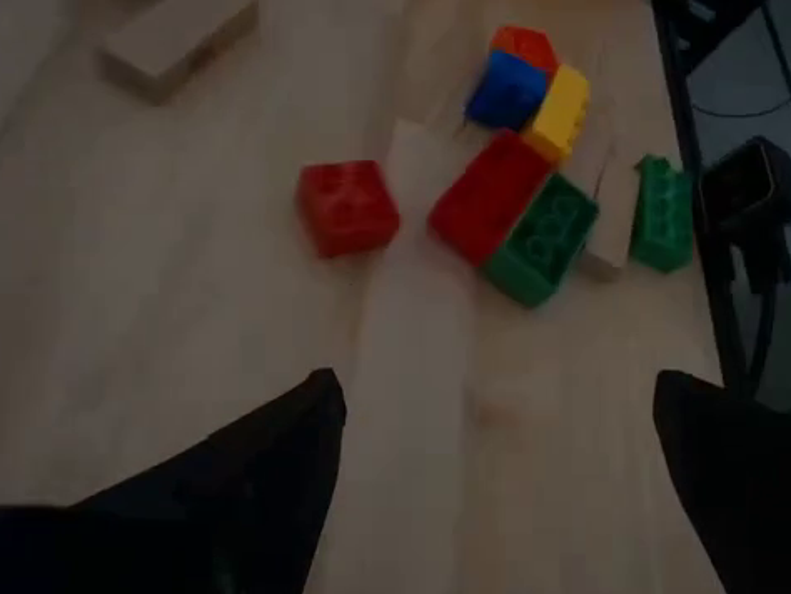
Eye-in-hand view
1. How far off is the small blue brick seen at <509, 94> from the hand's fingertips?
~8 inches
2. Horizontally speaking, is the yellow studded brick seen at <549, 134> right of the tool tip? (yes/no)
yes
3. Forward distance along the tool axis, fingertips to the yellow studded brick seen at <549, 134>?
~7 inches
4. In the image seen by the wrist camera, must the arm shift upward or downward to aim at the yellow studded brick seen at <549, 134>?
up
